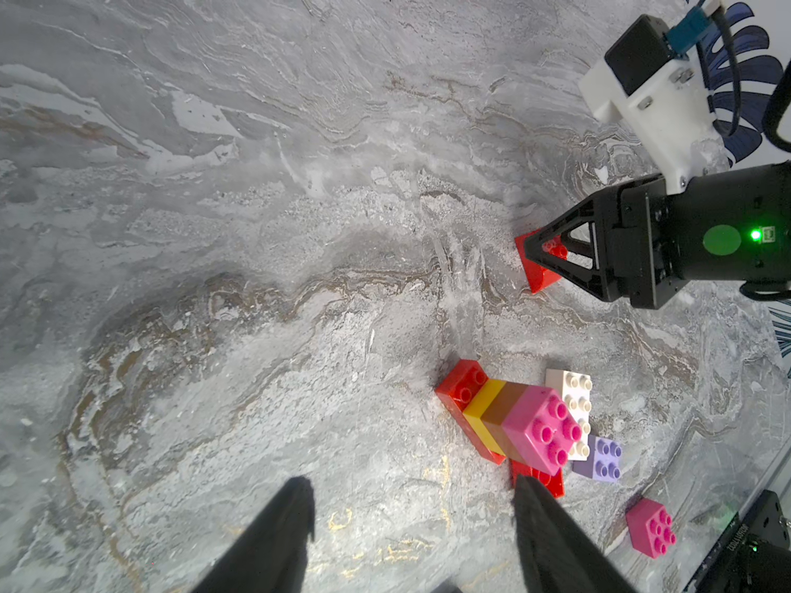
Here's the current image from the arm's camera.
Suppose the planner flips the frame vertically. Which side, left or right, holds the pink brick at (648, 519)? Right
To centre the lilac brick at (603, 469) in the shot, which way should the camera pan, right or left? Right
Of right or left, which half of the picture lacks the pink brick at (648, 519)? Left
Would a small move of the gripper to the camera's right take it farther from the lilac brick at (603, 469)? No
